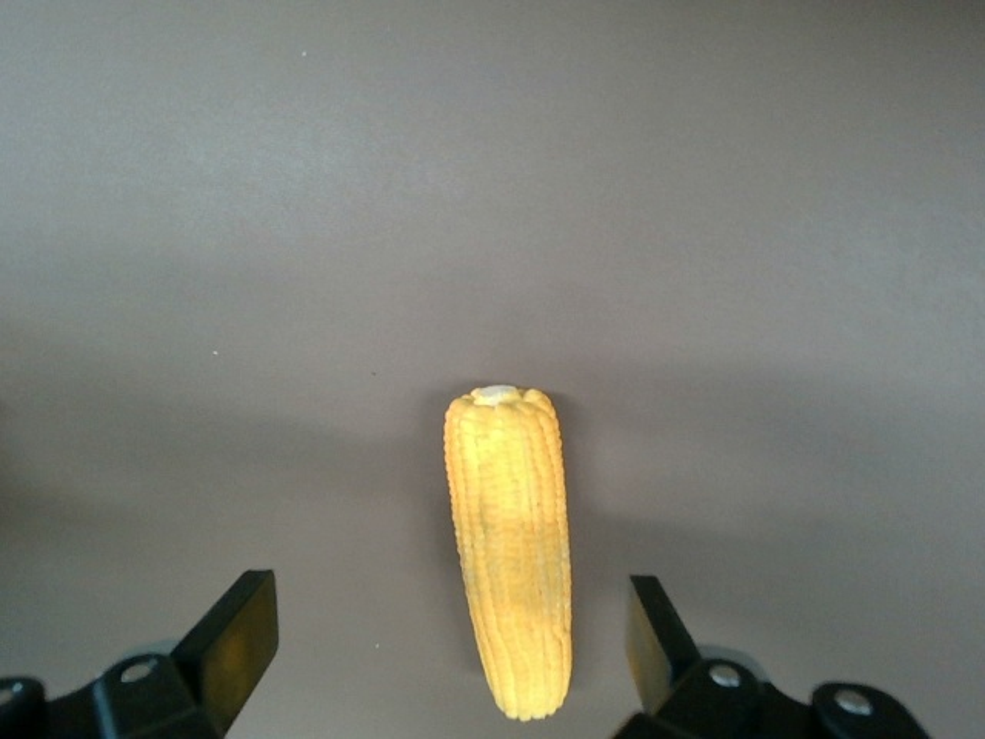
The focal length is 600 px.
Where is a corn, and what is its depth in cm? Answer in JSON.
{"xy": [504, 465], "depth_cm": 24.7}
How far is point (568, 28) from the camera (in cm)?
25.7
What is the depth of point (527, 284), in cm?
27.6
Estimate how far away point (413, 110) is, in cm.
26.8
